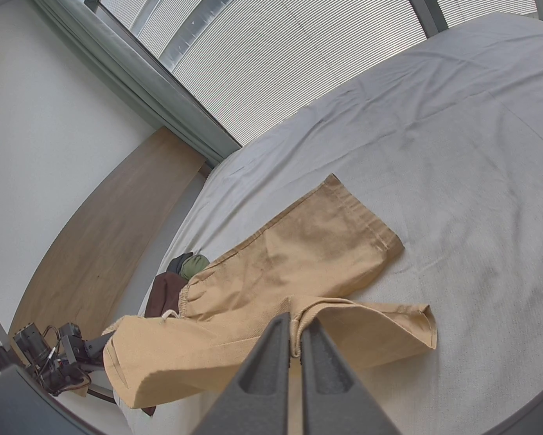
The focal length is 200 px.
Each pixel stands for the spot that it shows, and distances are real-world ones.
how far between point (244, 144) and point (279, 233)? 40.4 in
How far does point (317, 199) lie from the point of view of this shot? 16.0 in
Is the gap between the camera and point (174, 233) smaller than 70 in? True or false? True
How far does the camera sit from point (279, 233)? 16.9 in
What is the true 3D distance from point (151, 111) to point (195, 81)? 13.9 in
